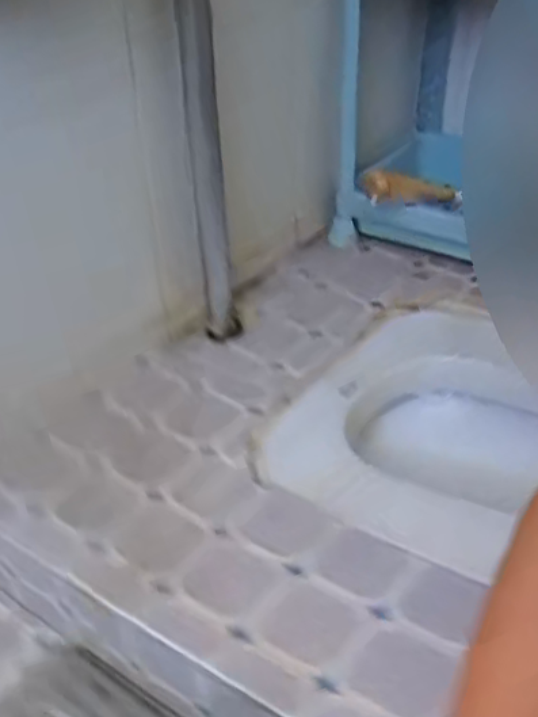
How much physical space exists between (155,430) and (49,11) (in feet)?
1.23

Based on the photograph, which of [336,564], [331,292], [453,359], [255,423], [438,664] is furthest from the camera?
[331,292]

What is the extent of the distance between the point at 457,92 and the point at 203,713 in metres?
0.98

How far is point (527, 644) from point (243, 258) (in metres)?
0.71

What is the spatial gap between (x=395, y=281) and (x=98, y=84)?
439 mm

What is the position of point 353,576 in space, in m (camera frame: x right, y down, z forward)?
(0.066, 0.174, 0.643)

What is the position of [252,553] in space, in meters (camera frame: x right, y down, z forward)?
(-0.014, 0.161, 0.661)

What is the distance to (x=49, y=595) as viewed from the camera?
0.67 m

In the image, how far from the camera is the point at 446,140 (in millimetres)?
1306

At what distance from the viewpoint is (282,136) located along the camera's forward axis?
1.15 meters

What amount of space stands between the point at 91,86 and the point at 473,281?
50.8 cm

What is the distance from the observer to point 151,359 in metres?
0.89

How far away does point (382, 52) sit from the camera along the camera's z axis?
113.0 cm

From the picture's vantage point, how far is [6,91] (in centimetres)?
69.4

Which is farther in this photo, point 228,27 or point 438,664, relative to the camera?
point 228,27

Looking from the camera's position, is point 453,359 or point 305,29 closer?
point 453,359

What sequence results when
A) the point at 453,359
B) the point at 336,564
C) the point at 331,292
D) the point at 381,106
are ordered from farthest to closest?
the point at 381,106 > the point at 331,292 > the point at 453,359 > the point at 336,564

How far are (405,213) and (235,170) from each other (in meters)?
0.23

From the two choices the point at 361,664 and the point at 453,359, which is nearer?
the point at 361,664

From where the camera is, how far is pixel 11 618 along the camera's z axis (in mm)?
716

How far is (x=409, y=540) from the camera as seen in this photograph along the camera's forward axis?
67.8 centimetres

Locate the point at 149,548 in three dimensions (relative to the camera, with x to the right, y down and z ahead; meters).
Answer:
(-0.098, 0.156, 0.655)

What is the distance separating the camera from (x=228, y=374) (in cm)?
87.8
